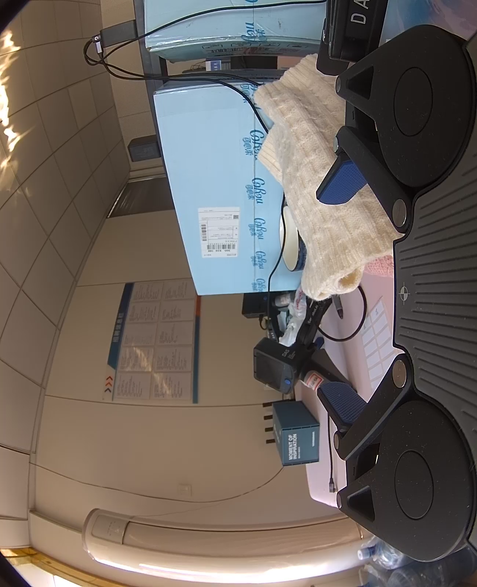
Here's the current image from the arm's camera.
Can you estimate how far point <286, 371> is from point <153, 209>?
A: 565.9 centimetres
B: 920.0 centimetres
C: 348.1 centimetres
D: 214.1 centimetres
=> C
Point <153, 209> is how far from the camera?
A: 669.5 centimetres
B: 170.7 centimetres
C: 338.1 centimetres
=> C
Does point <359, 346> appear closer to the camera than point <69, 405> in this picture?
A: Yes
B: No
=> A
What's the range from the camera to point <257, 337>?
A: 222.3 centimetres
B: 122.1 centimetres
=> A
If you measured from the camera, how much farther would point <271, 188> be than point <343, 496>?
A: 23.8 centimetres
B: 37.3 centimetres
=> B
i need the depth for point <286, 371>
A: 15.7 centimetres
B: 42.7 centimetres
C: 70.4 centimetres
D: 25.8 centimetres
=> B
